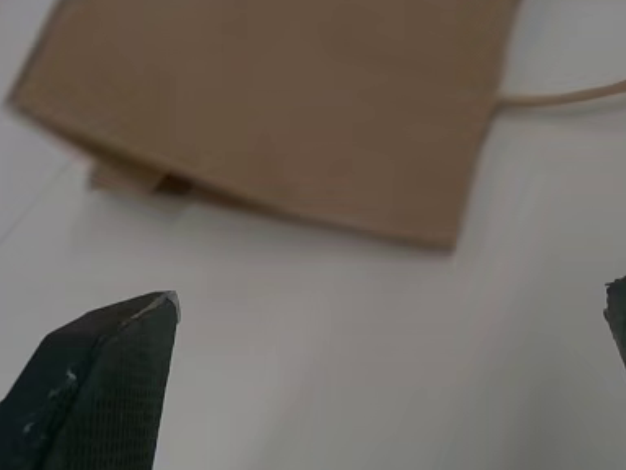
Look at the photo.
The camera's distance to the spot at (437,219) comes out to 22.1 cm.
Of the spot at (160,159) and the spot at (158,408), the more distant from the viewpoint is the spot at (160,159).
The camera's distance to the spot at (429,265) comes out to 21.1 cm.
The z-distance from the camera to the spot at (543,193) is 20.9 cm.
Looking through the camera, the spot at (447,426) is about 17.8 cm away.
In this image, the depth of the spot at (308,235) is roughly 23.2 cm.
